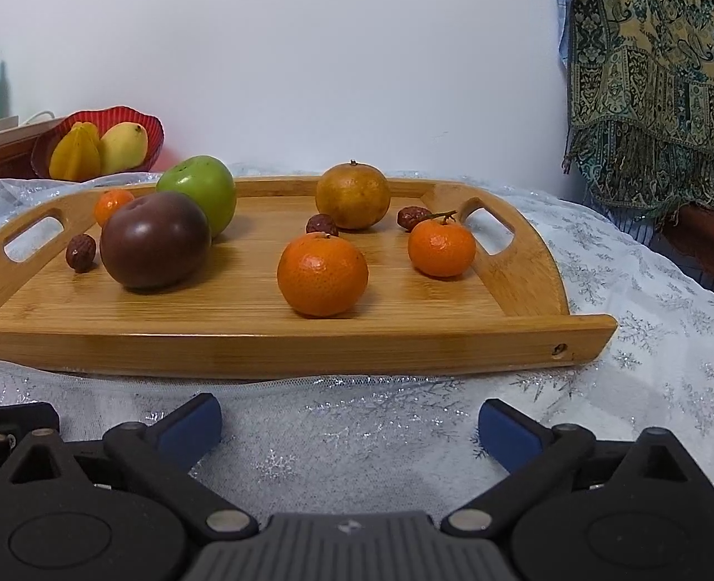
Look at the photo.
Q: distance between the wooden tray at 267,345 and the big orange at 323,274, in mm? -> Approximately 45 mm.
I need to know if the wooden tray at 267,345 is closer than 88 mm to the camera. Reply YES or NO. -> NO.
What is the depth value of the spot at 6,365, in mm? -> Approximately 149 mm.
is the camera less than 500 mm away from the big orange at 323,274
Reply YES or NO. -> YES.
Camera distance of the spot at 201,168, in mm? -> Approximately 255 mm.
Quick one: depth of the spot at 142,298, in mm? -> Approximately 207 mm.
